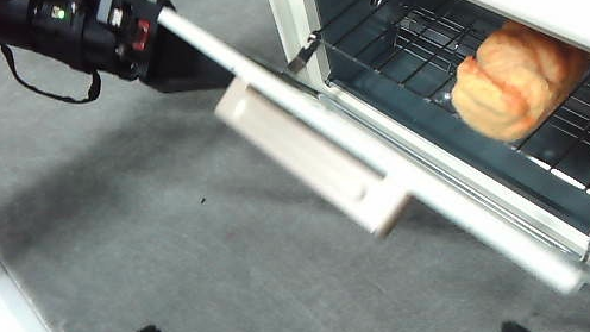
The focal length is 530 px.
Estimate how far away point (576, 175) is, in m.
0.408
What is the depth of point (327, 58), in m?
0.436
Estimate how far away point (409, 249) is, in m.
0.414
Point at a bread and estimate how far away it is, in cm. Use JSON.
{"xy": [523, 71], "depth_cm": 30.6}
